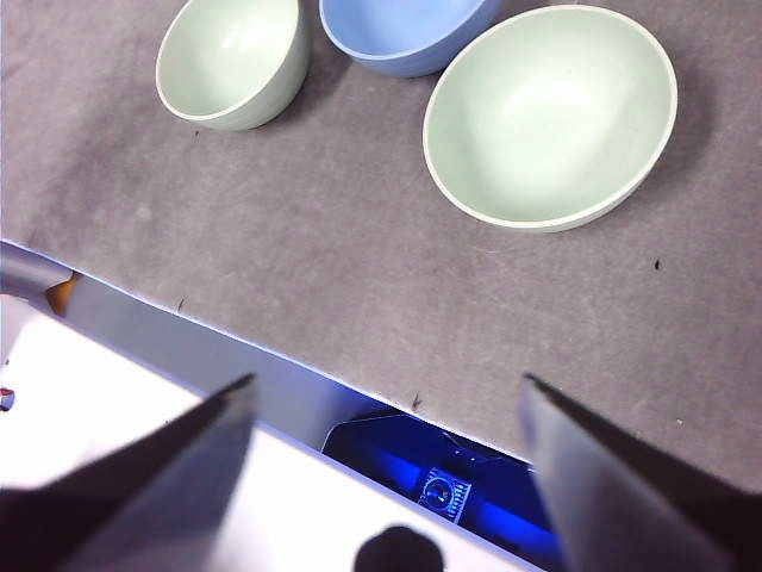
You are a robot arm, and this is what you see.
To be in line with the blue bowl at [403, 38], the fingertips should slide 0.011 meters right.
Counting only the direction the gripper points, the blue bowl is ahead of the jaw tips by 0.343 meters.
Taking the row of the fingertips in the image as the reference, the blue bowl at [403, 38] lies above it.
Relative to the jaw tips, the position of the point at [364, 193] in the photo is higher.
